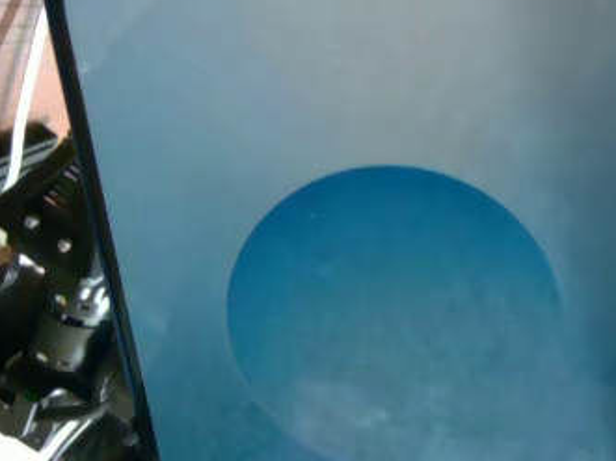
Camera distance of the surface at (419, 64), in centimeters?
7.1 centimeters, roughly.
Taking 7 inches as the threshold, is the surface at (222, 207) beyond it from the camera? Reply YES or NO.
NO
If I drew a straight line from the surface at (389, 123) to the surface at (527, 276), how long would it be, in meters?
roughly 0.026 meters
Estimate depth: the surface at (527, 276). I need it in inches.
That's 3.0 inches.
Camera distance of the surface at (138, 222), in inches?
The surface at (138, 222) sits about 3.3 inches away.
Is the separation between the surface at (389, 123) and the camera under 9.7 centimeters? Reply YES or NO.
YES
